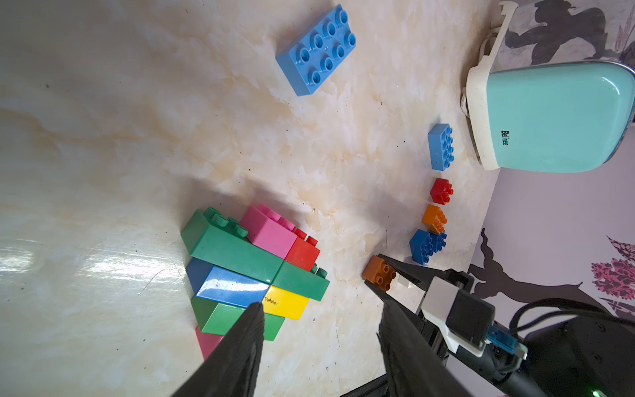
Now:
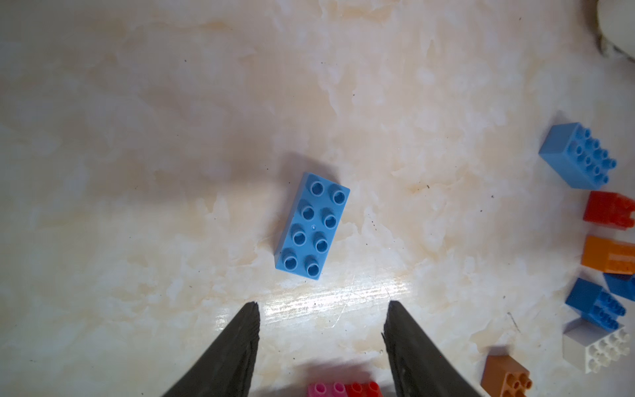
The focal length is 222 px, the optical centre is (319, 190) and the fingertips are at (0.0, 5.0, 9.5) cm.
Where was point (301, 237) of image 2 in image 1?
[306, 56]
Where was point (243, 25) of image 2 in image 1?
out of view
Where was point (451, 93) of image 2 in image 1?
[410, 55]
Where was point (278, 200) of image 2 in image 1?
[300, 14]
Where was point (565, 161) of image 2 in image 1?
[439, 142]
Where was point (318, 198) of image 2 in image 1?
[329, 37]
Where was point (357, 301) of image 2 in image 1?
[315, 153]
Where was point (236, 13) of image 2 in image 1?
out of view
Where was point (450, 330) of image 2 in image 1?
[356, 222]
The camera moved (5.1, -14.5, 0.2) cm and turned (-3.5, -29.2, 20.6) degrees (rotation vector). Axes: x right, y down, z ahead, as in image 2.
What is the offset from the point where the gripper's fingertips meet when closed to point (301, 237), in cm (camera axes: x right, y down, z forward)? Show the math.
In image 1: (306, 56)
Lens distortion: small
With the camera's turn undone = (306, 56) rotated by (3.5, 29.2, -20.6) degrees = (369, 23)
Disparity in y = 23 - 237 = -214 px
Pixels from centre = 23 - 190 = -167 px
Depth = (focal length * move down - pixels from centre * move ahead) / disparity = (222 * (-14.5) - (-167) * 0.2) / (-214) = (-3219 - (-33.4)) / (-214) = -3185.6 / (-214) = 14.9 cm
Right of the camera ~ -1.2 cm
Down from the camera ~ 2.9 cm
From the fingertips = (right, down, depth) - fingertips = (-1.2, 2.9, 14.9) - (0.0, 5.0, 9.5) = (-1.2, -2.1, 5.4) cm
Would closing now pinch that exact spot? no
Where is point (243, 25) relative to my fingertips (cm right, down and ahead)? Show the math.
In image 1: out of view, so can't triangulate
Depth by eye ~ 14.2 cm
Right of the camera ~ -4.8 cm
Down from the camera ~ -9.9 cm
From the fingertips = (right, down, depth) - fingertips = (-4.8, -9.9, 14.2) - (0.0, 5.0, 9.5) = (-4.8, -14.9, 4.7) cm
Would closing now pinch that exact spot? no
